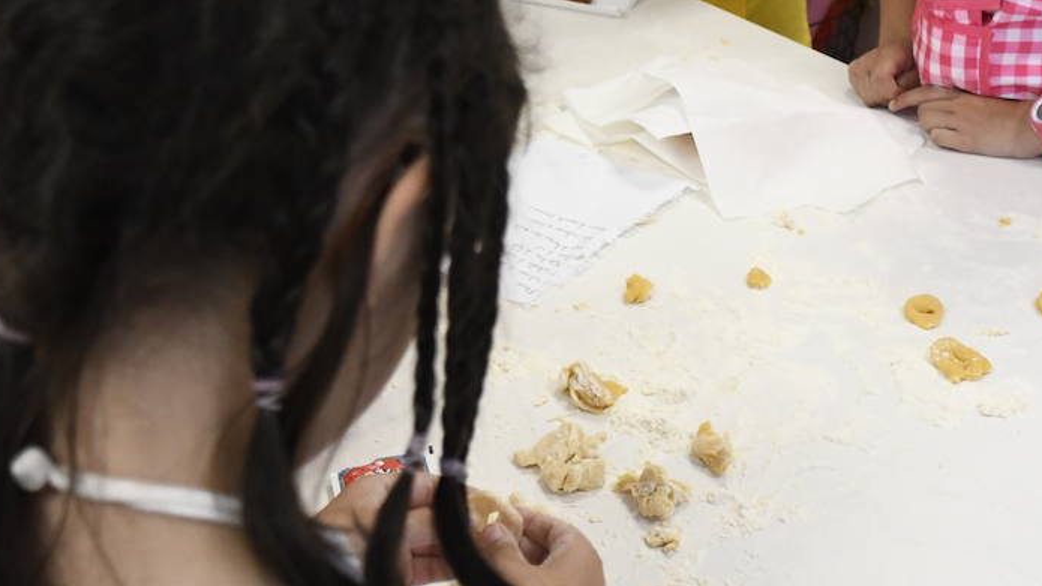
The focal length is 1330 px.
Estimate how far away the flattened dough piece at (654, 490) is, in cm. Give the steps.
Edge pixels: (620, 475), (669, 519)
Physical size ≈ 5.0 cm
Size in pixels = √((669 − 620)² + (519 − 475)²) = 66 px
Depth = focal length × physical size ÷ size in pixels = 1330 × 5.0 ÷ 66 = 100.8 cm
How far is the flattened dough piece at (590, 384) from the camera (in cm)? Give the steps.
Edge pixels: (563, 369), (620, 399)
Physical size ≈ 5.3 cm
Size in pixels = √((620 − 563)² + (399 − 369)²) = 64 px
Depth = focal length × physical size ÷ size in pixels = 1330 × 5.3 ÷ 64 = 110.1 cm
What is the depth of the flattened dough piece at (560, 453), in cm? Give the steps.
Edge pixels: (513, 461), (605, 461)
Physical size ≈ 7.2 cm
Size in pixels = 605 − 513 = 92 px
Depth = focal length × physical size ÷ size in pixels = 1330 × 7.2 ÷ 92 = 104.1 cm
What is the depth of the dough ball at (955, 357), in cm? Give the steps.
Edge pixels: (930, 345), (987, 375)
Physical size ≈ 5.4 cm
Size in pixels = √((987 − 930)² + (375 − 345)²) = 64 px
Depth = focal length × physical size ÷ size in pixels = 1330 × 5.4 ÷ 64 = 112.2 cm
